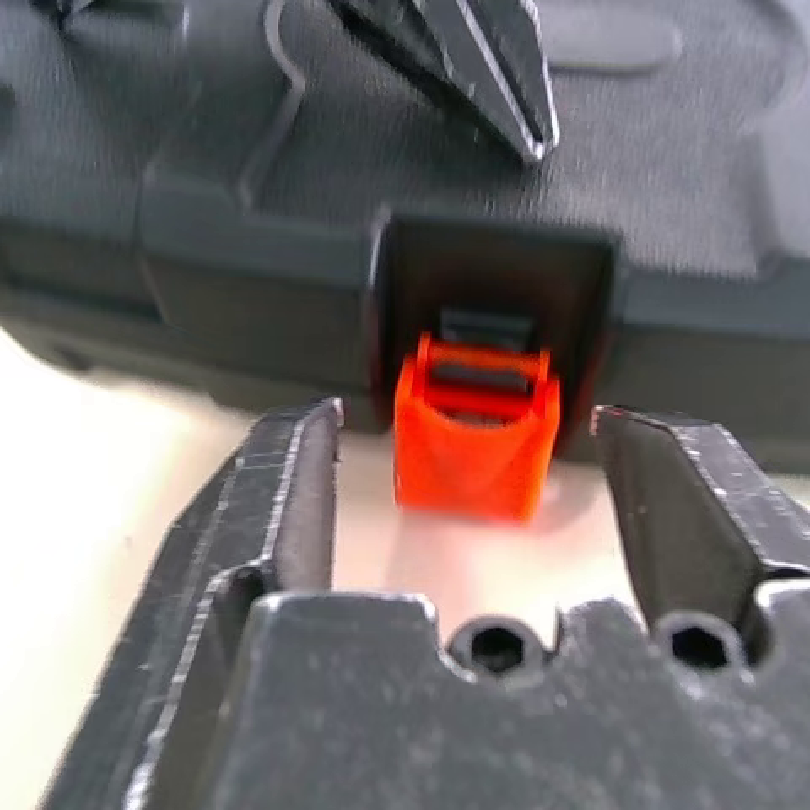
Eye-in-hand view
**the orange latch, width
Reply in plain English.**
The width across the orange latch works out to 2.8 centimeters.

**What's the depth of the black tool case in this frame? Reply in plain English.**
From the lens, the black tool case is about 10.3 centimeters away.

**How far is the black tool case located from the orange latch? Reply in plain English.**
The segment joining the black tool case and the orange latch has a length of 4.9 centimeters.

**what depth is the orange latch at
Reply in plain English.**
Relative to the camera, the orange latch sits at a depth of 12.0 centimeters.

